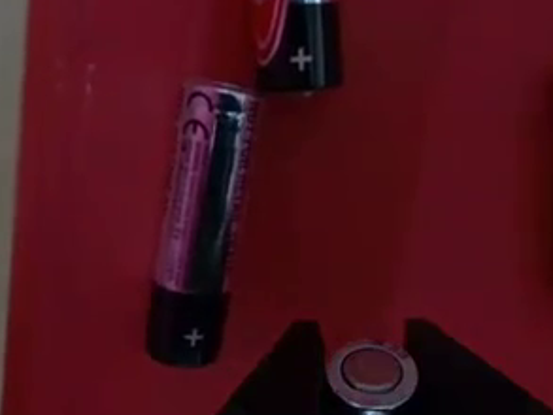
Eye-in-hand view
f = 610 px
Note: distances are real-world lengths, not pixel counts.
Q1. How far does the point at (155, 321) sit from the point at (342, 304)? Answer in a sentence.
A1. It comes to 3.5 centimeters.

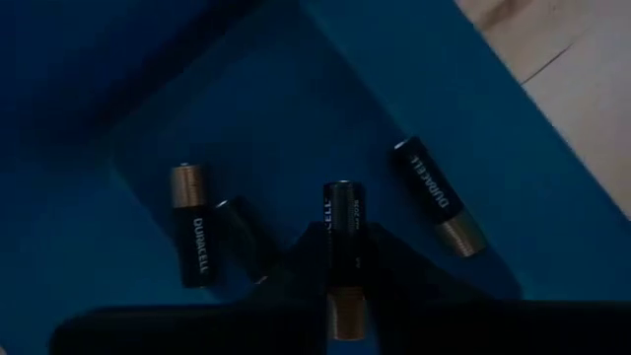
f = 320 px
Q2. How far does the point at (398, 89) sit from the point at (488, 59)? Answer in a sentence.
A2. It comes to 3.6 centimeters.

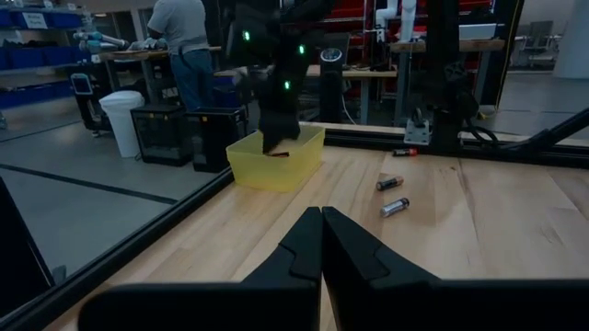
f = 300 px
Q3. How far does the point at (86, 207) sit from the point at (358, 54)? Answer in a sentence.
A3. It comes to 316.3 centimeters.

